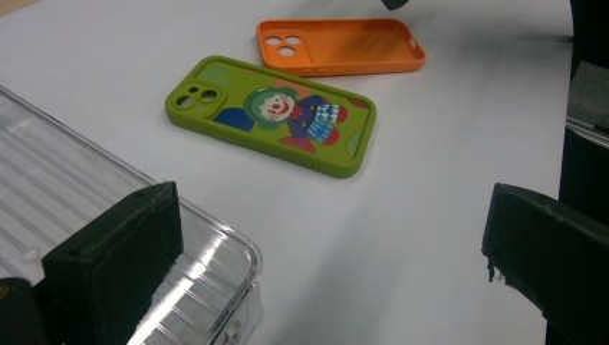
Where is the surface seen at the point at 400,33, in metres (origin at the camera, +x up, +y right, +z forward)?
(0.144, 0.099, 0.321)

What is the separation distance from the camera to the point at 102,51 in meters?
0.28

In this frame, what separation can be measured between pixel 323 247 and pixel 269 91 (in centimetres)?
13.0

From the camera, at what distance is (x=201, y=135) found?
9.00 inches

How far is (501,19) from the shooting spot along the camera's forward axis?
359 millimetres

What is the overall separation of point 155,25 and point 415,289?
12.89 inches

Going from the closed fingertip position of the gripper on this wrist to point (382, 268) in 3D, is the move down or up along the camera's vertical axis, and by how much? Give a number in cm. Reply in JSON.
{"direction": "down", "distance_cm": 4.8}

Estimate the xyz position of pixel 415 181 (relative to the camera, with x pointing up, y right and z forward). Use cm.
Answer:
(-0.6, 7.8, 21.9)

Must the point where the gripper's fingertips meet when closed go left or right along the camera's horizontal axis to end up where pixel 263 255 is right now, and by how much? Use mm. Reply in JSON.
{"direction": "left", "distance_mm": 34}

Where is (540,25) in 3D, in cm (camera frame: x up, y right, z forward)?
(17.0, 27.2, 35.7)

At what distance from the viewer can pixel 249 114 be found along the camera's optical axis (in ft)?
0.75

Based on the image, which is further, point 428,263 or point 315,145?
point 315,145

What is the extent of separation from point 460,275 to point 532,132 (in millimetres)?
152

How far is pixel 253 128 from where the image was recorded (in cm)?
22.2

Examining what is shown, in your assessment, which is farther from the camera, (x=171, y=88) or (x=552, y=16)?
(x=552, y=16)

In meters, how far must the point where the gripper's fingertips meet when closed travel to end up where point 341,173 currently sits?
0.10

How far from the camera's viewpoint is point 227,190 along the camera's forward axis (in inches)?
8.03

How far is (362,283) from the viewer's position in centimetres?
17.6

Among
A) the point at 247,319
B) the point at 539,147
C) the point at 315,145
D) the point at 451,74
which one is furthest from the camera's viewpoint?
the point at 451,74

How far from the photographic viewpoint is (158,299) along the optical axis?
0.531ft

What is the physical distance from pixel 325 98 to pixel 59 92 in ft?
0.69

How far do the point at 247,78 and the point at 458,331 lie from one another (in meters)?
0.22

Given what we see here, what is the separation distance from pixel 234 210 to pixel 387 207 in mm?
99

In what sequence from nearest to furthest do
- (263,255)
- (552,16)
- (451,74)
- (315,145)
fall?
(263,255) → (315,145) → (451,74) → (552,16)

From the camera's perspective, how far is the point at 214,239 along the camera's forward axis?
0.18 m

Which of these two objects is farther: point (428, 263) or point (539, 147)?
point (539, 147)

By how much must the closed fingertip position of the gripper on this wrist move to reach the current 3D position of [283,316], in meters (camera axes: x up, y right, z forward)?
(-0.068, -0.021, 0.049)
